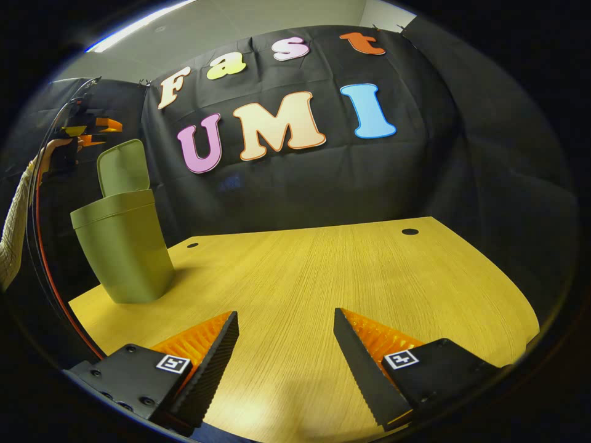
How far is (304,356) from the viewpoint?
7.56 inches

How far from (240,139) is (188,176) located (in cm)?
33.8

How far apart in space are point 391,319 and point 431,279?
139 mm

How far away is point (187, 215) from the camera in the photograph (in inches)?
36.58

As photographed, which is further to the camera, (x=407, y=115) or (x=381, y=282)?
(x=407, y=115)

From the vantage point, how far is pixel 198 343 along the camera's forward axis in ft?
0.29

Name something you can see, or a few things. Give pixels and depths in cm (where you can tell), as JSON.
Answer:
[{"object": "olive green garbage bin", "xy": [124, 252], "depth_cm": 31.2}, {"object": "red cable", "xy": [44, 258]}, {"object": "wooden desk", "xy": [321, 277], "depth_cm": 38.9}]

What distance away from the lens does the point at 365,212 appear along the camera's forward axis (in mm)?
705

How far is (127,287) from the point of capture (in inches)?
12.76

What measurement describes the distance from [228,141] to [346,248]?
2.204 feet

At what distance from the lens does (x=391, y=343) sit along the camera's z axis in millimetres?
85

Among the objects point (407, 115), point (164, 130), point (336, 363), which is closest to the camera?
point (336, 363)

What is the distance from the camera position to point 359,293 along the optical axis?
0.31m

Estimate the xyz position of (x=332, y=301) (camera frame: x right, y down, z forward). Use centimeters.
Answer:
(6.3, 14.5, 30.3)

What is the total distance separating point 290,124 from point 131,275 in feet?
2.44

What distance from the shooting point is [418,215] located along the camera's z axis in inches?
25.91

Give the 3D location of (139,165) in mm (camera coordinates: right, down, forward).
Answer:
(-434, -197, 426)

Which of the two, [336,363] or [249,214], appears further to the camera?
[249,214]
